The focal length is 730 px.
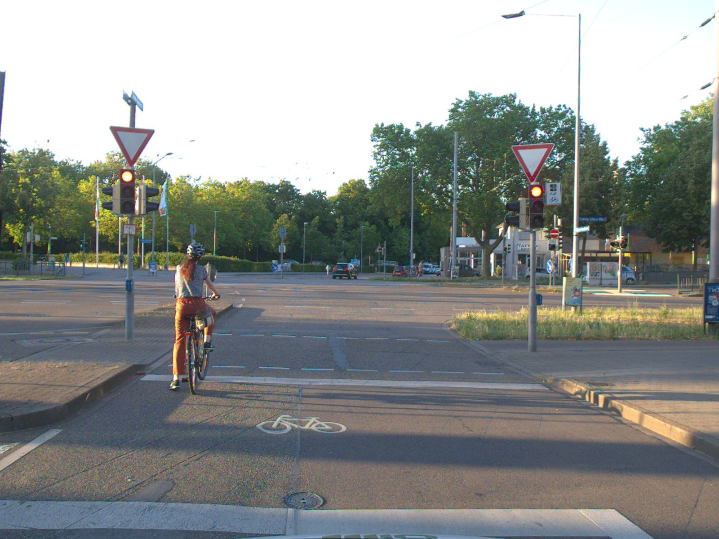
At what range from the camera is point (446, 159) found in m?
66.5

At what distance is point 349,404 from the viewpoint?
844cm

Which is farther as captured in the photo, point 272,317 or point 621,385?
point 272,317

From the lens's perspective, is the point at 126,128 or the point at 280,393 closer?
the point at 280,393

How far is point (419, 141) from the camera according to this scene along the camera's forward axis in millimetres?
68636

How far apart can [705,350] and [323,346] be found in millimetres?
7410

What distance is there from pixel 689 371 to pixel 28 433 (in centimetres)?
894

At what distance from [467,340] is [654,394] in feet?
25.1

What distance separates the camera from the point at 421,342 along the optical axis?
15630 mm

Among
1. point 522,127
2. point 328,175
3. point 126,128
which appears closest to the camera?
point 126,128

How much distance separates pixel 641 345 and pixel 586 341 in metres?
1.22

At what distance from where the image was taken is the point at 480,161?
64.0 m

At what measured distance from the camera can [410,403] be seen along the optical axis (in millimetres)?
8609

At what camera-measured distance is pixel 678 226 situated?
6345cm

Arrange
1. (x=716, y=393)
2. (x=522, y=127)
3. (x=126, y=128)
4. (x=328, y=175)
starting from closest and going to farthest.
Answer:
(x=716, y=393) → (x=126, y=128) → (x=328, y=175) → (x=522, y=127)

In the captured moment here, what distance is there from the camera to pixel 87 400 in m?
7.76

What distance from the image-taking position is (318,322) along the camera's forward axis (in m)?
19.4

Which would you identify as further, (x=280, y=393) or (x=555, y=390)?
(x=555, y=390)

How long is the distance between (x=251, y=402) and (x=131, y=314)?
43.7 feet

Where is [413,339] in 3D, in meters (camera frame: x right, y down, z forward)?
(1.18, 1.48, 16.02)

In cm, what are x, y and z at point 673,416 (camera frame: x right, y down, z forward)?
(321, 143, 750)

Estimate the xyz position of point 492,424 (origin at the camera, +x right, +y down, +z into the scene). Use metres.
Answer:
(1.37, 1.52, 7.53)

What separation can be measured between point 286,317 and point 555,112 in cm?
5441
